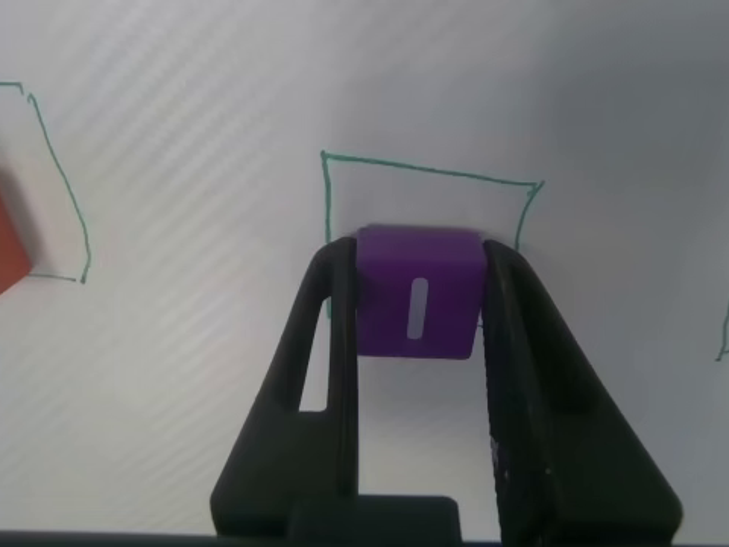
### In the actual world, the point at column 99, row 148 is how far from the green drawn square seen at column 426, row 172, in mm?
77

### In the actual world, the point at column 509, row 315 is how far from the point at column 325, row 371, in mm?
68

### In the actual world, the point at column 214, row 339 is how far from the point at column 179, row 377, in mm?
19

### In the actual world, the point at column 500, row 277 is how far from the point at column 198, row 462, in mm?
121

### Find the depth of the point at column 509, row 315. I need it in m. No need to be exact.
0.10

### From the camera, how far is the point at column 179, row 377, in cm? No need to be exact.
15

